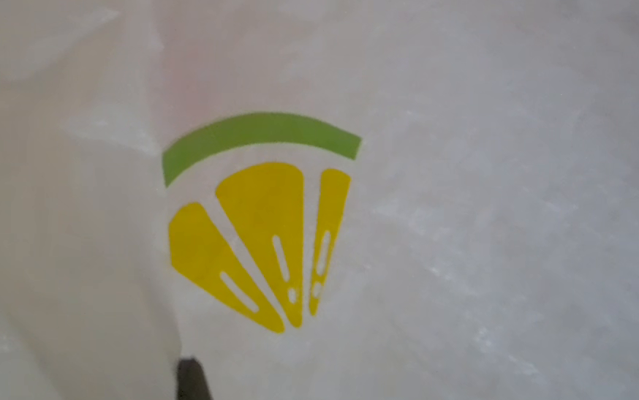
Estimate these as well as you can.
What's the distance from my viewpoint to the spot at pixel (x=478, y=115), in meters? 0.143 meters
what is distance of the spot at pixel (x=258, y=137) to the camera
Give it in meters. 0.130 meters
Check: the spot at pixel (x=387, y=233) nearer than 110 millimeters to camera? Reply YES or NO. NO
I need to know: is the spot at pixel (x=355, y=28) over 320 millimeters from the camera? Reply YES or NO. NO
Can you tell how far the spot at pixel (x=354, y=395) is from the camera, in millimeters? 148 millimeters
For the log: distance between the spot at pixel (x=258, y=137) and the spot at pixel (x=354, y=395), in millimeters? 69 millimeters
